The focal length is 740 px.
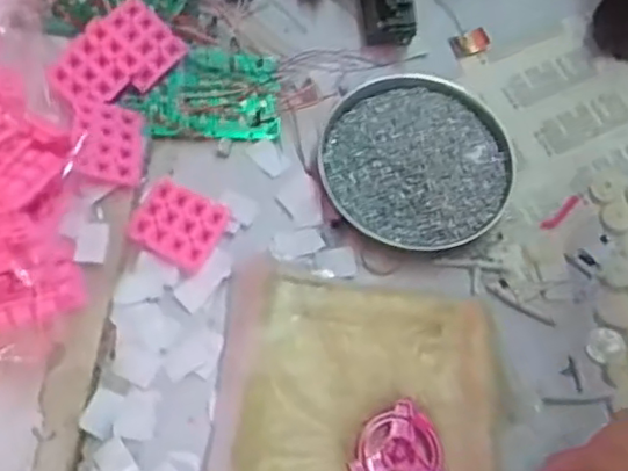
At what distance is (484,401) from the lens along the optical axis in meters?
0.454

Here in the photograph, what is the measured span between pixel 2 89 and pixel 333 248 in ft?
0.804

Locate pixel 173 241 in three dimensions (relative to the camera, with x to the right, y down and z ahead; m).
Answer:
(-0.097, 0.004, 0.501)

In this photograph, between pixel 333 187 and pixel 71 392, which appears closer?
pixel 71 392

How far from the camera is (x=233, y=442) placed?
0.429 metres

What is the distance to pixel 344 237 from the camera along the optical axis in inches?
20.48

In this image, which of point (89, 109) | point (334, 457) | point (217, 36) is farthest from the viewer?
point (217, 36)

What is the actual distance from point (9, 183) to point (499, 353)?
32.9 cm

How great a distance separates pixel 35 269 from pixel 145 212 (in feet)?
0.273

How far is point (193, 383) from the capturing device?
474 millimetres

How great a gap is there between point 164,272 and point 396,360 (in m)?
0.165

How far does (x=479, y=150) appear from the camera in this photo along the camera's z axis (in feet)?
1.770

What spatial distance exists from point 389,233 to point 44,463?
270mm

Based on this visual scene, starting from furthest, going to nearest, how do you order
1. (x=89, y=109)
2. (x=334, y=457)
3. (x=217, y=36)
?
(x=217, y=36) > (x=89, y=109) > (x=334, y=457)

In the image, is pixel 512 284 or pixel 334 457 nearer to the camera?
pixel 334 457

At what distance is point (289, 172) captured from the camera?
540 millimetres

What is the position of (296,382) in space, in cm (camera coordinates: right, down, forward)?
(-1.2, 9.0, 45.3)

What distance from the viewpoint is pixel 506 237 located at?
1.746 feet

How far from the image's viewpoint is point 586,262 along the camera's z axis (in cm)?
52.8

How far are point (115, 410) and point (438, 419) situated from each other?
201 mm

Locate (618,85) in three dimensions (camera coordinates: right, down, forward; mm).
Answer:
(236, -118, 595)

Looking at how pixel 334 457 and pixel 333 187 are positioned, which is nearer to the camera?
pixel 334 457

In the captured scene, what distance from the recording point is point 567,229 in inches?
21.12
